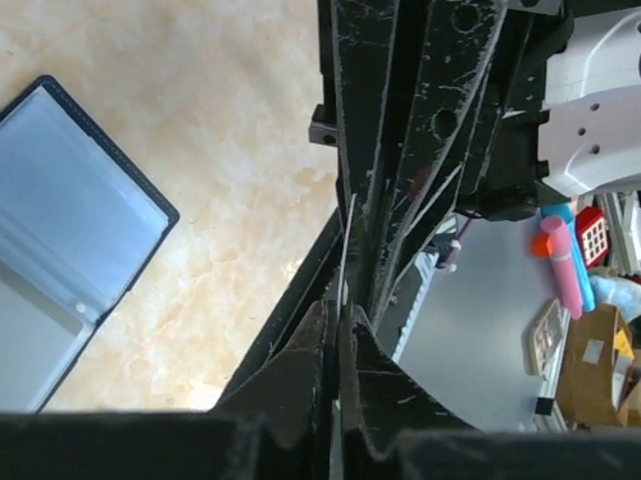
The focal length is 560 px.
Relative to the camera, the spot at x=549, y=177 sits at a depth of 44.8 cm.
In this image, the depth of the spot at x=178, y=304 is roughly 33.6 cm.
The depth at the spot at x=286, y=208 is 41.8 cm.
The spot at x=169, y=373 lies at a distance from the spot at x=44, y=137 of about 14.8 cm.
Between the spot at x=44, y=137 and the spot at x=467, y=63, the object deeper in the scene is the spot at x=44, y=137.
Measured from the camera, the spot at x=451, y=378 is 61.6 cm away.
